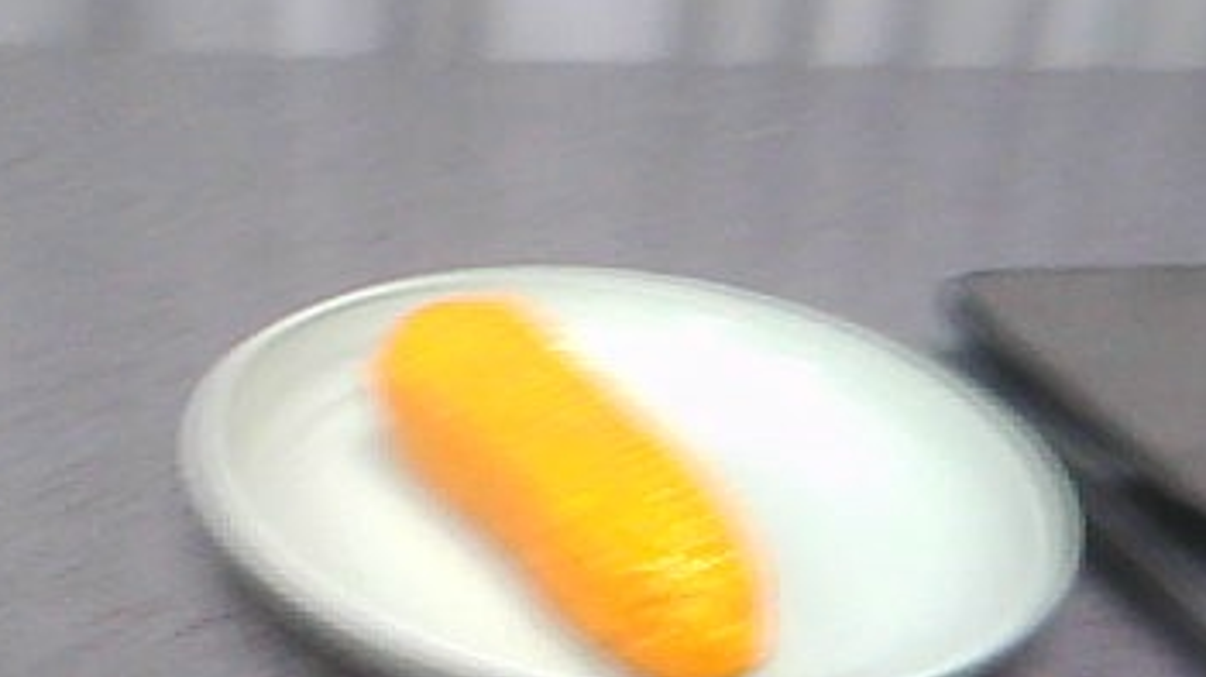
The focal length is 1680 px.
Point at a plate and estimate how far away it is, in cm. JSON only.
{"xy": [912, 517], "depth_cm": 41.4}
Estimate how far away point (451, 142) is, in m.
0.65
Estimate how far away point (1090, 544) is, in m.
0.42
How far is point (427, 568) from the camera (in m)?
0.38
